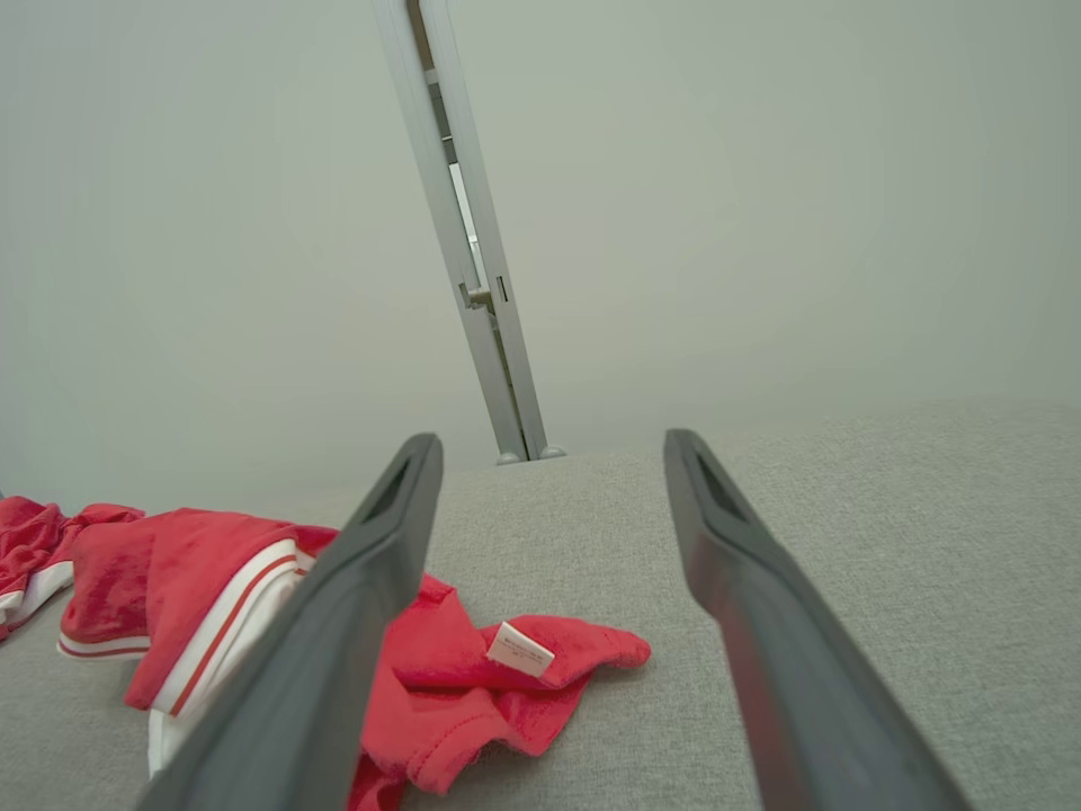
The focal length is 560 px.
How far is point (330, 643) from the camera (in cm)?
6.7
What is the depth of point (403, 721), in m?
0.222
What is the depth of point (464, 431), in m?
0.856
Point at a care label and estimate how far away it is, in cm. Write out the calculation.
Position in the image: (515, 649)
Opposite edges: (494, 639), (548, 666)
Size in pixels = sqrt((548 - 494)^2 + (666 - 639)^2) = 60 px
Physical size: about 2.7 cm
Depth = focal length * physical size / size in pixels = 560 * 2.7 / 60 = 25.2 cm
